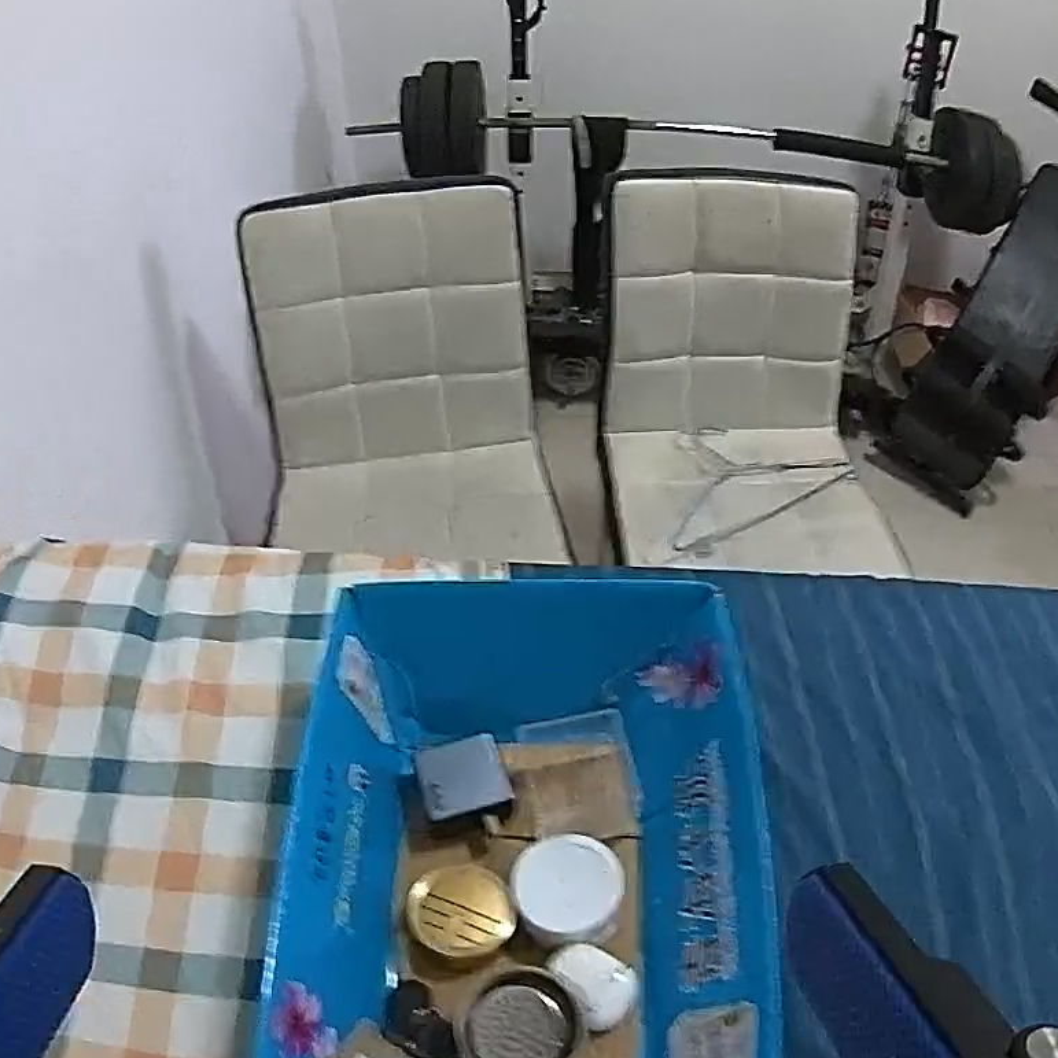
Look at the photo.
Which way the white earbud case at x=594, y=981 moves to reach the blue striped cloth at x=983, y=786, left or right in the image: right.
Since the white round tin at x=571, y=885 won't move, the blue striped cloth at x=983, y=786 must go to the left in the image to meet it.
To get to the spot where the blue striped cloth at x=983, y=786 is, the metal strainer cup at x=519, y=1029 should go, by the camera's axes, 36.6 cm right, 8.8 cm up and 12.6 cm forward.
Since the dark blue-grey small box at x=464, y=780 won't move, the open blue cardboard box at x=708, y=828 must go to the left in the image to meet it.
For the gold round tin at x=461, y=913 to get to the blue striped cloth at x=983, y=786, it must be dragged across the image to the right.
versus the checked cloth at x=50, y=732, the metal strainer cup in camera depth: closer
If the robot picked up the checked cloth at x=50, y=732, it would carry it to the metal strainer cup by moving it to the right in the frame.
